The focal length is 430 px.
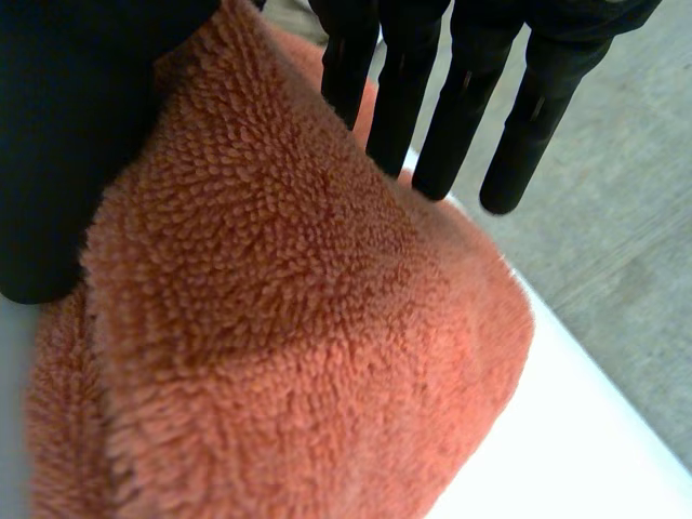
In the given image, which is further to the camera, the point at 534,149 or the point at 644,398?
the point at 644,398

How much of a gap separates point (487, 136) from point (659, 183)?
0.24 meters

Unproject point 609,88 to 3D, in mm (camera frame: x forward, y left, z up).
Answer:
(573, -362, 228)

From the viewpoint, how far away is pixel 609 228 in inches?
21.78

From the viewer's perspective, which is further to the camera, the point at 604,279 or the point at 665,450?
the point at 604,279

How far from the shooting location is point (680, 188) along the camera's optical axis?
513 millimetres

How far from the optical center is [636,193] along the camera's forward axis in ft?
1.77

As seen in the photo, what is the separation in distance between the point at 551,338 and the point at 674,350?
0.610 feet

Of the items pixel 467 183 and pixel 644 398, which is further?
pixel 467 183

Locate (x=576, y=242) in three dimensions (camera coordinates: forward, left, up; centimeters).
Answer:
(57.4, -31.8, 1.8)

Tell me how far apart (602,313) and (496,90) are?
0.37 meters

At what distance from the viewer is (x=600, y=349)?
21.35 inches

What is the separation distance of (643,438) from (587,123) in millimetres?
402

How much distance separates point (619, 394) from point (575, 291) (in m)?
0.14

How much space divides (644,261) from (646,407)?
0.18 meters

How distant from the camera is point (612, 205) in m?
0.55

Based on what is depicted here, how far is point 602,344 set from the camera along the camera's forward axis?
0.54 m

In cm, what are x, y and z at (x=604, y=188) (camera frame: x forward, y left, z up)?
(56.1, -34.9, 8.9)

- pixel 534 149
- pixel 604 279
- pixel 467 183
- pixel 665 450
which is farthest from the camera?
pixel 467 183

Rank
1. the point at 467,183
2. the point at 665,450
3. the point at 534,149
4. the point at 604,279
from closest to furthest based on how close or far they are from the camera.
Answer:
the point at 534,149 < the point at 665,450 < the point at 604,279 < the point at 467,183

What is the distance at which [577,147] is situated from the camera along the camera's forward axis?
58.8 centimetres

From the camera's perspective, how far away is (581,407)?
0.33 metres

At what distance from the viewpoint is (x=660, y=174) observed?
52.7 cm
